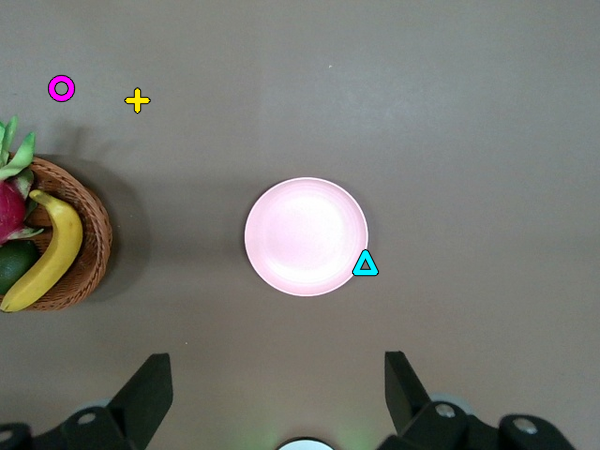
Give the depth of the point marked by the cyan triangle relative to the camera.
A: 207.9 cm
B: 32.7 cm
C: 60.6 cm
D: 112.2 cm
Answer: C
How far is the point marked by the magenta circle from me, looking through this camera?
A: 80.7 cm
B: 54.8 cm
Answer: B
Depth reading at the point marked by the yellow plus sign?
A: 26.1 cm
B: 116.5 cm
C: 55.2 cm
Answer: C
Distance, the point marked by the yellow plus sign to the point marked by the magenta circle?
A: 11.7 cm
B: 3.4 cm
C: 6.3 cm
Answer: A
